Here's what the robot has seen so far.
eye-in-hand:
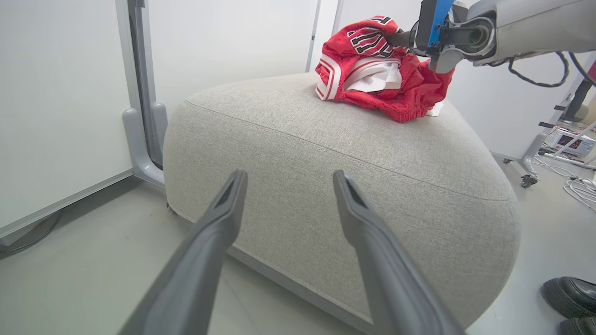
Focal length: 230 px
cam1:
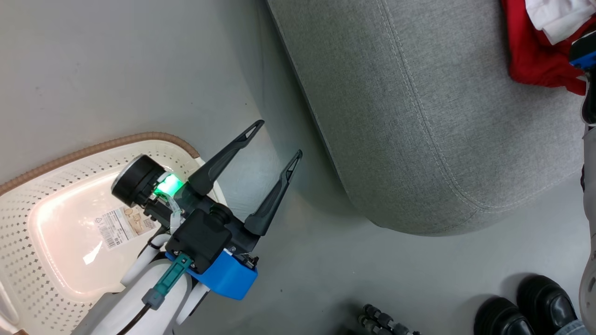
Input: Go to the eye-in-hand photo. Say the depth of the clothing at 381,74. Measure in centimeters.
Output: 34.7 centimetres
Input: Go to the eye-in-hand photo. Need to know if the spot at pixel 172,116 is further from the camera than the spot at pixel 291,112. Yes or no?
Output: yes
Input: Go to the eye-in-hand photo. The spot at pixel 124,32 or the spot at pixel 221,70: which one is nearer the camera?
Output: the spot at pixel 124,32
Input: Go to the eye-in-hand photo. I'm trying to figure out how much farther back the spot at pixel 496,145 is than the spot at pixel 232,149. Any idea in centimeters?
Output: 96.5 centimetres
